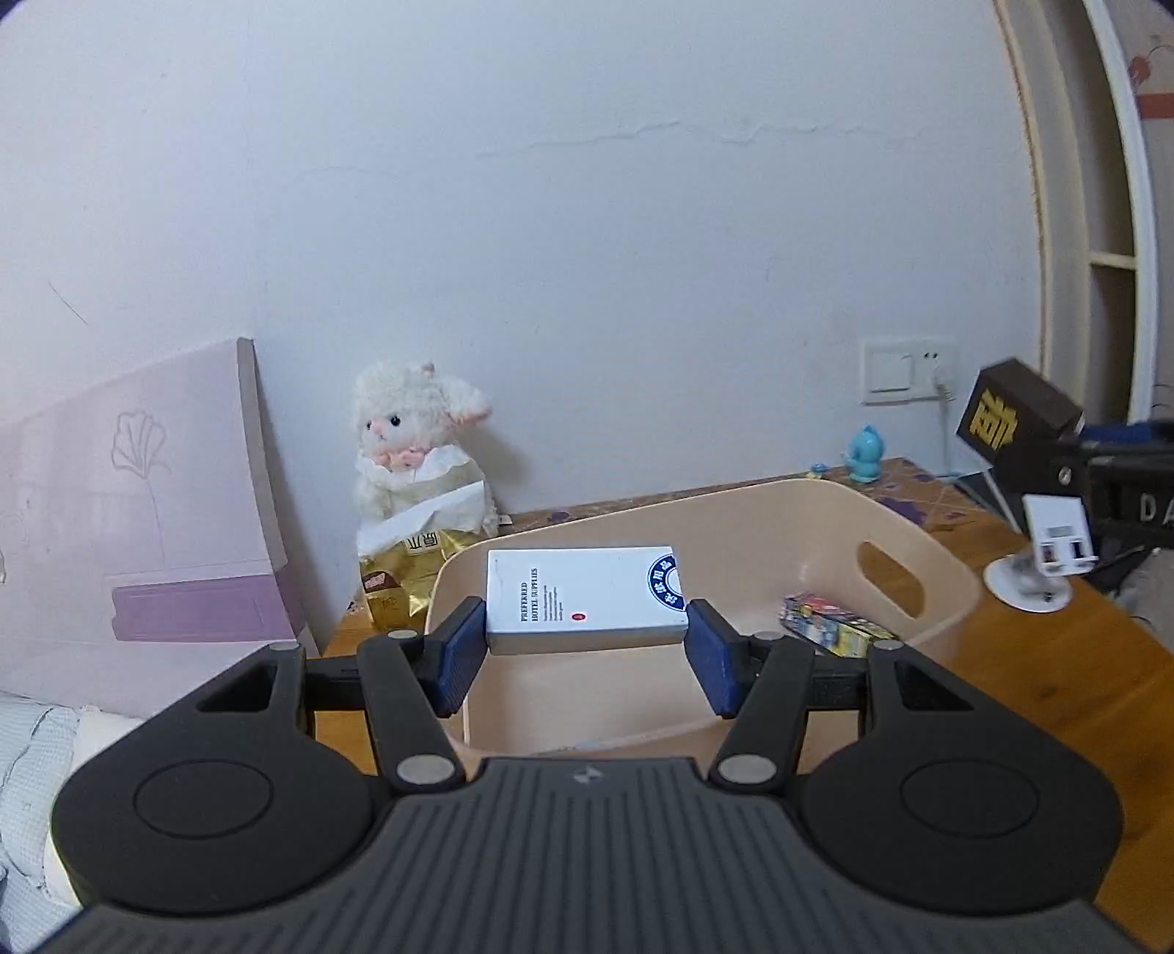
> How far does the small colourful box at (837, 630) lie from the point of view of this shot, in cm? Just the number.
34.8
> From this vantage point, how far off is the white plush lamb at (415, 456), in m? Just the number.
0.529
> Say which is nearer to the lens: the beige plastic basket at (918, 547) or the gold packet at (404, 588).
beige plastic basket
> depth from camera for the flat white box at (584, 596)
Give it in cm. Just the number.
14.4
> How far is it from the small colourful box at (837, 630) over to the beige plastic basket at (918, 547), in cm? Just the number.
8.9
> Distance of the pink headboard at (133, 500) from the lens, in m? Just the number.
0.550
